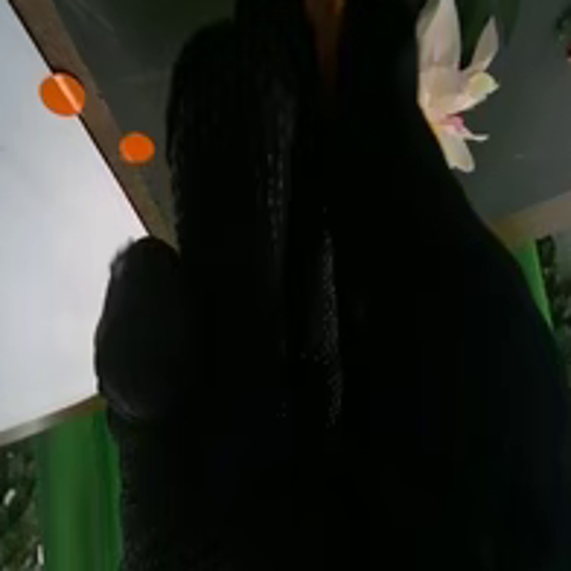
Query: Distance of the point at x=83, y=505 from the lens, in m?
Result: It's roughly 1.231 meters from the lens.
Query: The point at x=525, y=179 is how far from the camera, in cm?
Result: I'd say 30.4 centimeters.
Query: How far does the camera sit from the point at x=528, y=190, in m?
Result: 0.332 meters, roughly.
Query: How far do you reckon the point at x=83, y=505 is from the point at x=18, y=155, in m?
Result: About 1.393 meters, straight-line.
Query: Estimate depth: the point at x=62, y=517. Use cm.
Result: 120.1 centimeters.
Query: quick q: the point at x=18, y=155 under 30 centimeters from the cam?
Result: Yes.
